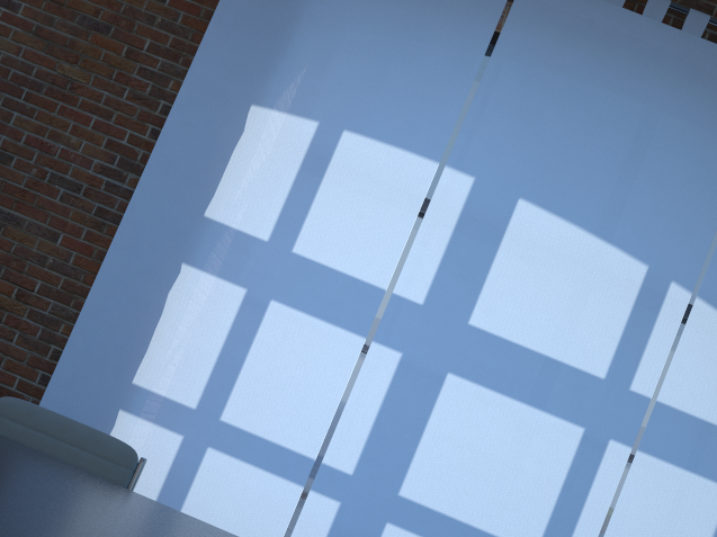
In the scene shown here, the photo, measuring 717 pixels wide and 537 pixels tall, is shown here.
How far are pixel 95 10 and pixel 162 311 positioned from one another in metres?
1.58

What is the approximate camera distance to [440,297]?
4.75 meters

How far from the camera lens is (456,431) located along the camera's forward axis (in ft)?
15.2

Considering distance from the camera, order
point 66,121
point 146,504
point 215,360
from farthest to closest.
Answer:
point 66,121 > point 215,360 > point 146,504

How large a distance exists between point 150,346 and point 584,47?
255 cm

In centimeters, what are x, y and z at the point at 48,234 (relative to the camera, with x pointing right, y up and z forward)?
(-152, 16, 491)

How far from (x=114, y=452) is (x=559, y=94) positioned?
9.34ft

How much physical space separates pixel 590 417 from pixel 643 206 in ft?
3.42

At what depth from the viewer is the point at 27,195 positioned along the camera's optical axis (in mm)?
4945

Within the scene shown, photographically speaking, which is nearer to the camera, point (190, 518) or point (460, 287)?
point (190, 518)

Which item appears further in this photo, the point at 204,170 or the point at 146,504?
the point at 204,170

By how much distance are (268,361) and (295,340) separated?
163 mm

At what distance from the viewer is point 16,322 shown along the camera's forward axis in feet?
15.8

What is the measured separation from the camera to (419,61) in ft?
16.3

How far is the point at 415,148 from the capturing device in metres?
4.88

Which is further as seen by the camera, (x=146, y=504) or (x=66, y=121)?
(x=66, y=121)

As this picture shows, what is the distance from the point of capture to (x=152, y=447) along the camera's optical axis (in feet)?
15.2

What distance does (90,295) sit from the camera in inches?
188

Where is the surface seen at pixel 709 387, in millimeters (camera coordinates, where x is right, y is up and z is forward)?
(1646, -559, 4651)

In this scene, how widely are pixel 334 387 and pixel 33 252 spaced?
163 cm

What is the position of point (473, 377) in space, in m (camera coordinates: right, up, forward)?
(0.54, -0.51, 4.67)

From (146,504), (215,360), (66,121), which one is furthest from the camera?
(66,121)

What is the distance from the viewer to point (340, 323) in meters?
4.73
